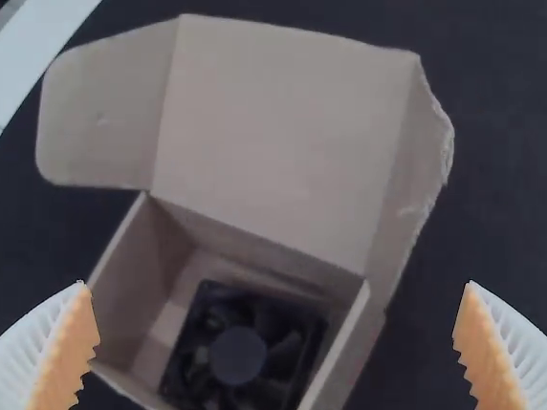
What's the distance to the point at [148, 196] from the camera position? 359 mm.
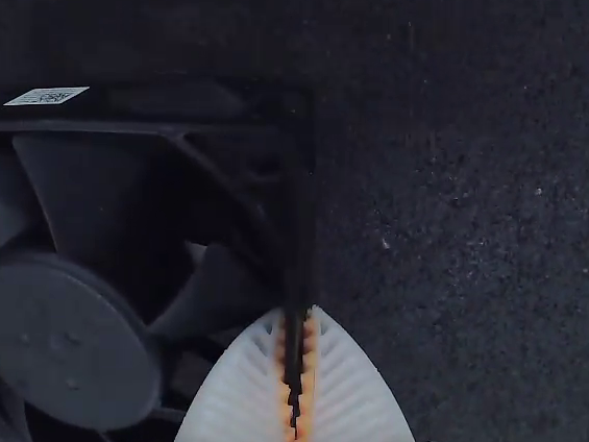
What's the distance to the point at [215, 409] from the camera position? 111 mm.
